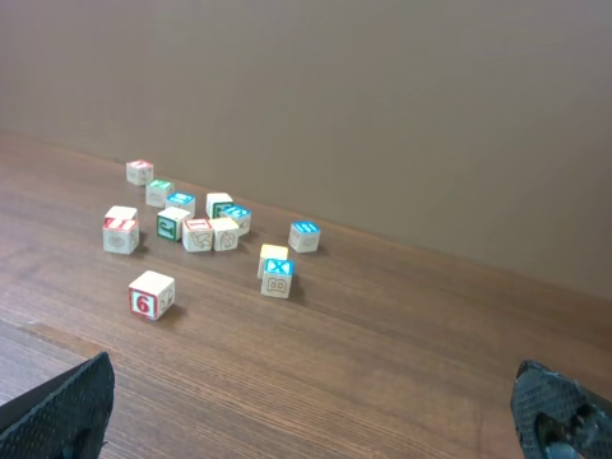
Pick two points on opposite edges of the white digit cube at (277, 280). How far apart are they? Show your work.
Real size: about 3.8 cm
Edges: (275, 295), (280, 260)
Size in the image = sqrt((280 - 275)^2 + (295 - 260)^2) = 35 px
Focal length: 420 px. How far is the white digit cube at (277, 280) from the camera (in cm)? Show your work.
Depth = focal length * real size / size in the image = 420 * 3.8 / 35 = 45.6 cm
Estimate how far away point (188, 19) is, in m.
0.604
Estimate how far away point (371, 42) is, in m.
0.549
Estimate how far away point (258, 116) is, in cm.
62.9
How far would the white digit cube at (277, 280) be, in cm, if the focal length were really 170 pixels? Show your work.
Depth = focal length * real size / size in the image = 170 * 3.8 / 35 = 18.5 cm
